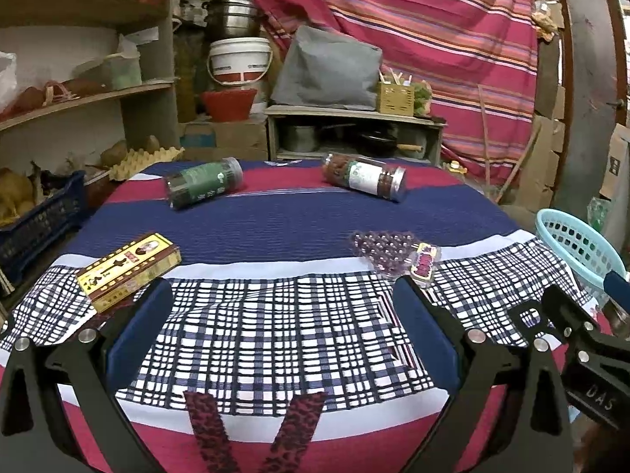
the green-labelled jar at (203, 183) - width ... 5.8cm
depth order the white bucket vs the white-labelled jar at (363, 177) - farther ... the white bucket
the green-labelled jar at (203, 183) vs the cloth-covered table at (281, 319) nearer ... the cloth-covered table
